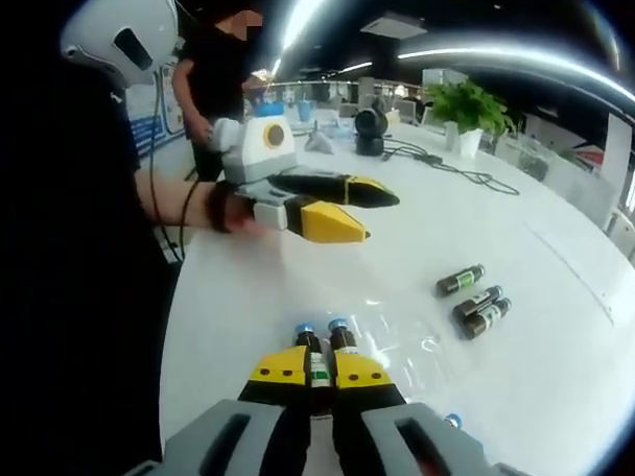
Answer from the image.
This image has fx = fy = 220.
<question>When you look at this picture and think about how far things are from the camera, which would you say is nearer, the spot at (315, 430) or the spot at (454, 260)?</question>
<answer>spot at (315, 430)</answer>
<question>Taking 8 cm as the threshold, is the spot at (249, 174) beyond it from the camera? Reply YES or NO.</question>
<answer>YES.</answer>
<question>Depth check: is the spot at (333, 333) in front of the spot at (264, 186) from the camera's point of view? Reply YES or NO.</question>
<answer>YES.</answer>
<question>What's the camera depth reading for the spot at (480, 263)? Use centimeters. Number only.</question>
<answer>21.6</answer>
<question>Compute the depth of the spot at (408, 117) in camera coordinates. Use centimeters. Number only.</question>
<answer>308.6</answer>
